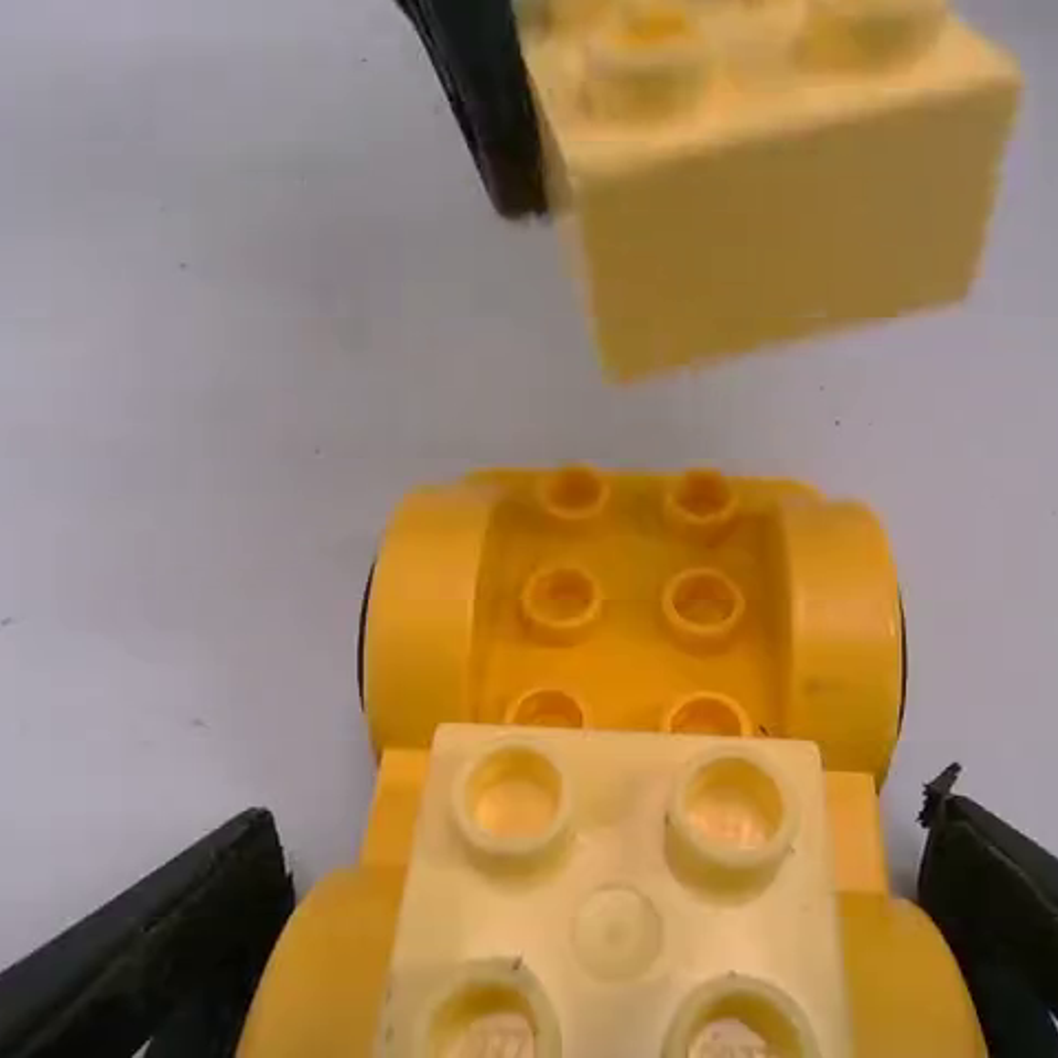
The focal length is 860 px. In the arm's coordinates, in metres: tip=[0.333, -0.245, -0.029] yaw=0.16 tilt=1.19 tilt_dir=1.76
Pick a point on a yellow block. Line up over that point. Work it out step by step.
Yellow block: at (618, 937)
Spot straight below the gripper: (603, 849)
Gap right in the picture ~ 0.003 m
Gap up in the picture ~ -0.019 m
Picture right, in the arm's axes = (cos(yaw), sin(yaw)) = (cos(0.16), sin(0.16)) = (0.987, 0.159)
Picture up, in the arm's axes = (-sin(yaw), cos(yaw)) = (-0.159, 0.987)
Move = gap right * picture right + gap up * picture up = 0.003 * (0.987, 0.159) + (-0.019) * (-0.159, 0.987) = (0.006, -0.018) m
Target = tip + move = (0.333, -0.245) + (0.006, -0.018) = (0.339, -0.263) m
Length of the move = sqrt(0.006**2 + (-0.018)**2) = 0.019 m
Lined up before the move (within 0.02 m)? 0.019 < 0.02, so yes
